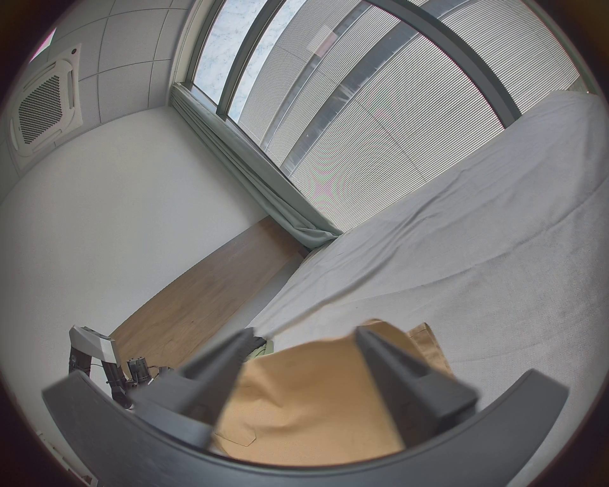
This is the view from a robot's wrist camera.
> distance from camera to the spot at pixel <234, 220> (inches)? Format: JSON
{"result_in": 47.1}
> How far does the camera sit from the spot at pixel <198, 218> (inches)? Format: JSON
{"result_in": 41.2}
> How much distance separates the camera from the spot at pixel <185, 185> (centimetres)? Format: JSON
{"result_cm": 107.2}
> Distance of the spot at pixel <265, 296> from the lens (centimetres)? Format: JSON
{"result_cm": 105.1}
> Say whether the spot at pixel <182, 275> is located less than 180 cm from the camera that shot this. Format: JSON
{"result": true}
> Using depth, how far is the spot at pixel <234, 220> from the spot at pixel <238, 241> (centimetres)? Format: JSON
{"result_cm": 18.8}
